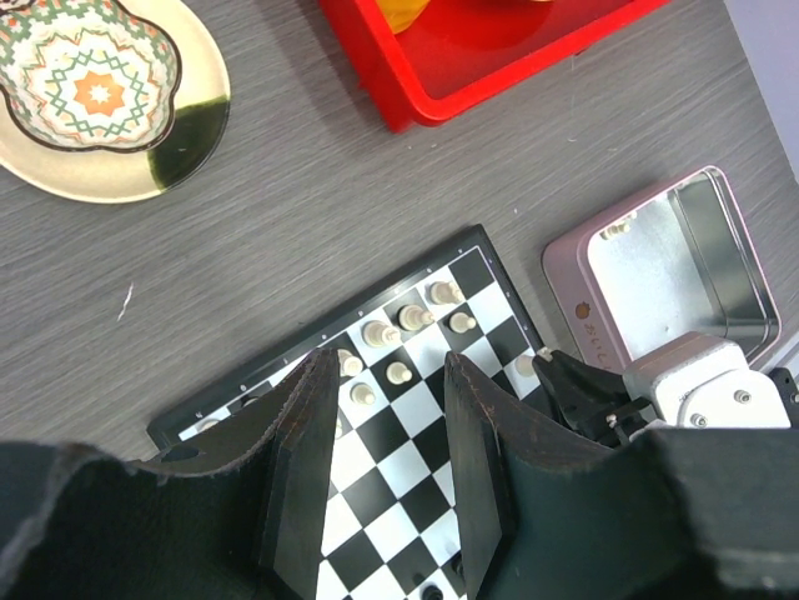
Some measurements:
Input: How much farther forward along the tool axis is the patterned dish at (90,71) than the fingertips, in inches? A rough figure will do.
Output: 9 in
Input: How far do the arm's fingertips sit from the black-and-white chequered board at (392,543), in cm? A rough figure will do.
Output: 26 cm
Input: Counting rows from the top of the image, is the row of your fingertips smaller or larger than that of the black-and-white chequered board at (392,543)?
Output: smaller
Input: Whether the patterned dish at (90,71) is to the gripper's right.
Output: no
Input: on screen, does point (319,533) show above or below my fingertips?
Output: below
